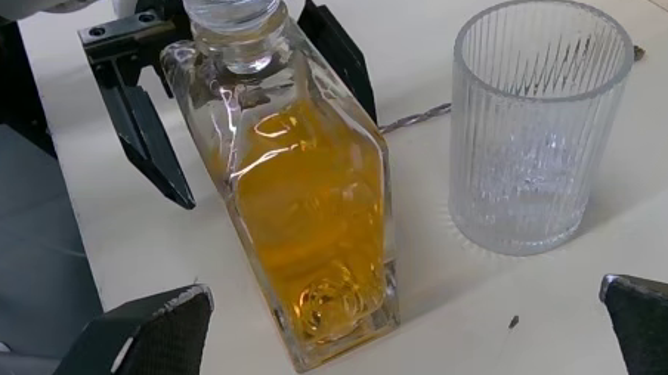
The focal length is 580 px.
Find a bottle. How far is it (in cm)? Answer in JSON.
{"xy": [296, 158], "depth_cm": 17.4}
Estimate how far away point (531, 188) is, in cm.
24.1
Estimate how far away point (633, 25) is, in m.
0.37
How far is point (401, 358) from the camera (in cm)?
25.0
